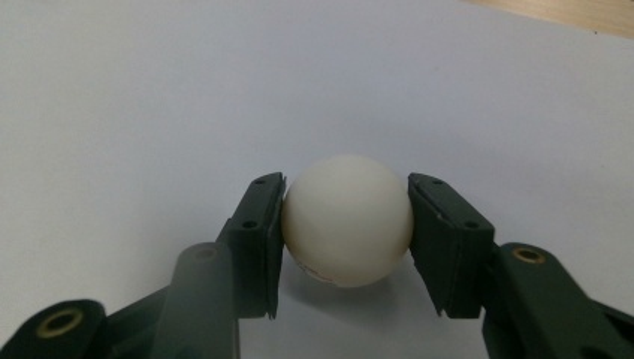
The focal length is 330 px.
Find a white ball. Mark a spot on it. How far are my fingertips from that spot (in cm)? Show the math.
Where the fingertips would meet: pixel (341, 204), depth ≈ 11.2 cm
White ball: pixel (346, 210), depth ≈ 7.5 cm
Forward = object depth - fingertip depth = 7.5 - 11.2 = -3.7 cm
Right of the fingertips ≈ -0.2 cm
Down from the fingertips ≈ -0.1 cm
Straight-line distance = sqrt(forward^2 + right^2 + down^2) = sqrt((-3.7)^2 + (-0.2)^2 + (-0.1)^2) = 3.7 cm
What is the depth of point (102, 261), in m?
0.12
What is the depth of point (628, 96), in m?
0.16
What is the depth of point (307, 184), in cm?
8.1
